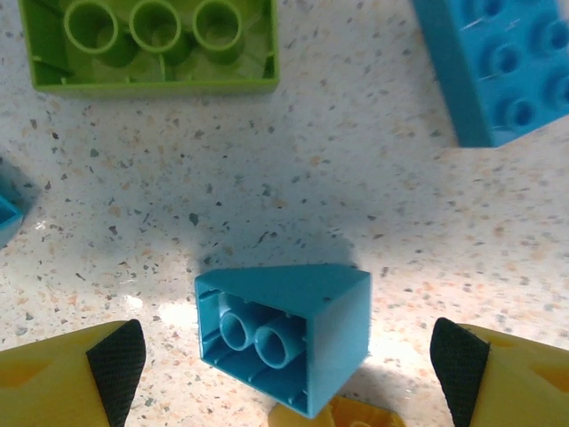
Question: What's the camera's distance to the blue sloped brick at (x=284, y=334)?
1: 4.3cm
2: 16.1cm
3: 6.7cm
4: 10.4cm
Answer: 4

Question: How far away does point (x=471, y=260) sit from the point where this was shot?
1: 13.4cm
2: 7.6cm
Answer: 1

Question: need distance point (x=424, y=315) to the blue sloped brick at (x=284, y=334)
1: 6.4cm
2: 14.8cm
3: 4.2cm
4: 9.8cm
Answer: 1

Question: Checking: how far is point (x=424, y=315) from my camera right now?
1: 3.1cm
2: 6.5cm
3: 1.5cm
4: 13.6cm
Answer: 4

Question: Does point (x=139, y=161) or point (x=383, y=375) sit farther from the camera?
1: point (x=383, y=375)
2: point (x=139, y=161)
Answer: 1

